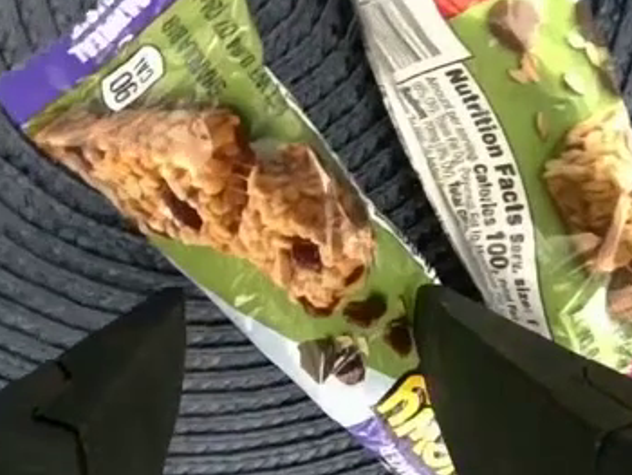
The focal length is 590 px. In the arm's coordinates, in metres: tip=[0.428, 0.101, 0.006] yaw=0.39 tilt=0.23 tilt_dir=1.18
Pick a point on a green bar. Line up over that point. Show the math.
Green bar: at (248, 226)
Where the gripper would land: (305, 315)
Gap right in the picture ~ -0.012 m
Gap up in the picture ~ 0.019 m
Picture right, in the arm's axes = (cos(yaw), sin(yaw)) = (cos(0.39), sin(0.39)) = (0.925, 0.380)
Picture up, in the arm's axes = (-sin(yaw), cos(yaw)) = (-0.380, 0.925)
Move = gap right * picture right + gap up * picture up = -0.012 * (0.925, 0.380) + 0.019 * (-0.380, 0.925) = (-0.018, 0.013) m
New position = tip + move = (0.428, 0.101) + (-0.018, 0.013) = (0.410, 0.114) m
Distance to move = sqrt((-0.018)**2 + 0.013**2) = 0.022 m
Lined up before the move (within 0.02 m)? 0.022 >= 0.02, so no
